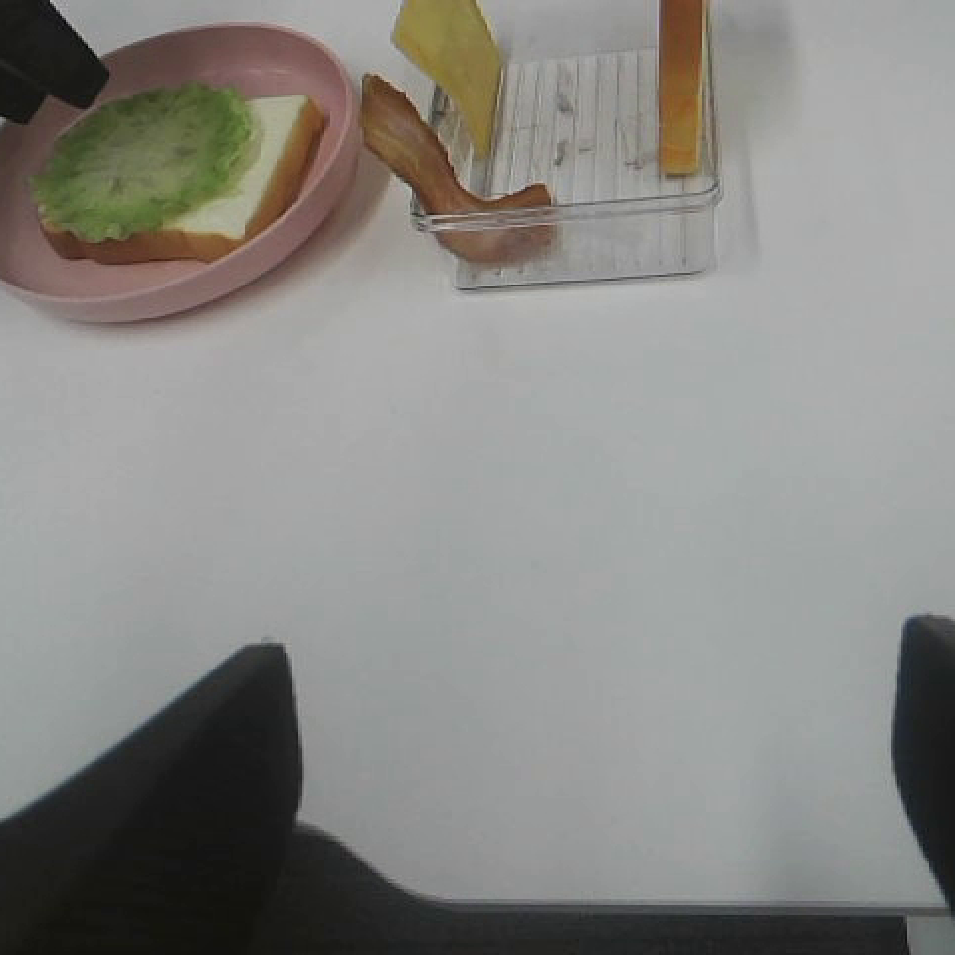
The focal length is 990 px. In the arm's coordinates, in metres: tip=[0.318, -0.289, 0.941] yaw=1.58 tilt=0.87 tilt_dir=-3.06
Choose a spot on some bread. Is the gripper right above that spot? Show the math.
Bread: at (205, 233)
Going straight down, the gripper lands at: (620, 875)
Gap right in the picture ≈ -0.188 m
Gap up in the picture ≈ 0.281 m
Picture right, in the arm's axes = (cos(yaw), sin(yaw)) = (cos(1.58), sin(1.58)) = (-0.009, 1.000)
Picture up, in the arm's axes = (-sin(yaw), cos(yaw)) = (-1.000, -0.009)
Move = gap right * picture right + gap up * picture up = -0.188 * (-0.009, 1.000) + 0.281 * (-1.000, -0.009) = (-0.279, -0.191) m
Target = tip + move = (0.318, -0.289) + (-0.279, -0.191) = (0.039, -0.480) m
Length of the move = sqrt((-0.279)^2 + (-0.191)^2) = 0.338 m
Lined up (within 0.02 m)? 0.338 >= 0.02, so no
